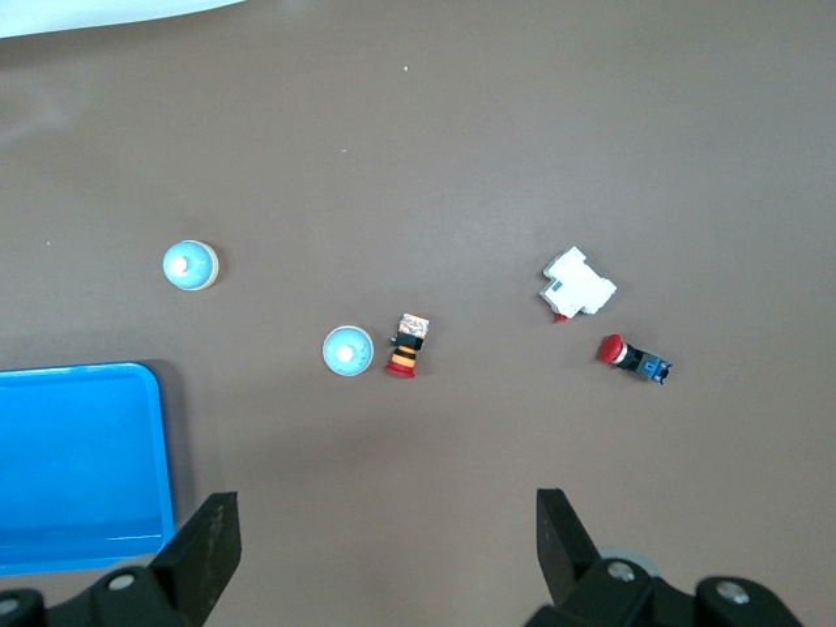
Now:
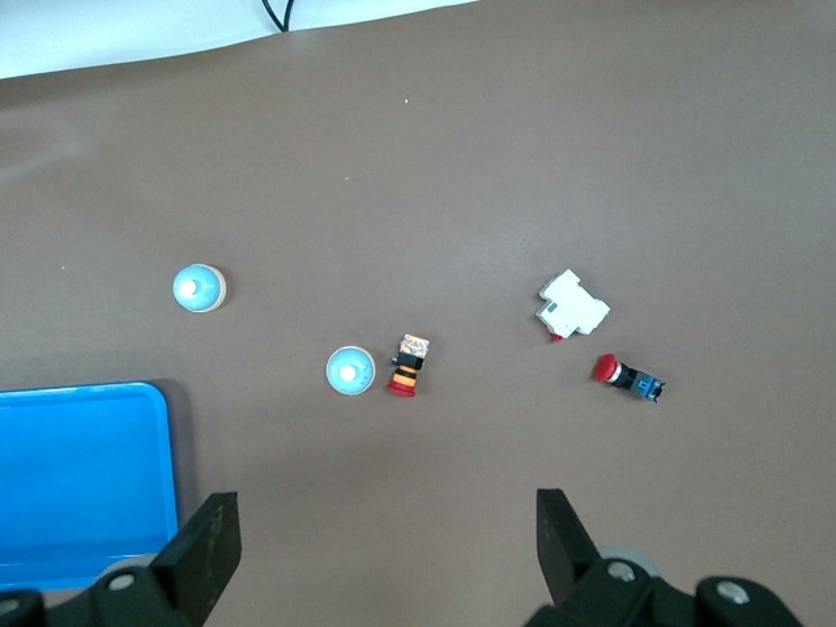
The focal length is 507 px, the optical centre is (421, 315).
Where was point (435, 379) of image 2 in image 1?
[435, 360]
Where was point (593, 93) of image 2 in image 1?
[603, 60]
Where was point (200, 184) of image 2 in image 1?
[190, 156]
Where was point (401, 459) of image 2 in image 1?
[400, 441]
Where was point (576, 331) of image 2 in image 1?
[581, 310]
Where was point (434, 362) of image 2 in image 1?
[434, 342]
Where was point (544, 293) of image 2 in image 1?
[548, 271]
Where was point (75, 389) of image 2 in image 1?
[64, 370]
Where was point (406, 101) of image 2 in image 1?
[406, 68]
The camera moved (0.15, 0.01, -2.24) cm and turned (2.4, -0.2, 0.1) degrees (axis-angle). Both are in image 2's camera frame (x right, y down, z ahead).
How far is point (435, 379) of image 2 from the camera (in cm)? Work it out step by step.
Match in image 1: (435, 360)
Lens distortion: small
Corrected for the turn = (435, 360) rotated by (-2.4, 0.2, -0.1) degrees = (437, 381)
Shift in x = 437 - 435 = 2 px, too small to triangulate
Depth by eye ≈ 67.0 cm
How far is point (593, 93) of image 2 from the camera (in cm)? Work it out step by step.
Match in image 1: (603, 60)
Lens distortion: small
Corrected for the turn = (603, 60) rotated by (-2.4, 0.2, -0.1) degrees = (601, 85)
Shift in x = 601 - 593 = 8 px, too small to triangulate
Depth by eye ≈ 65.7 cm
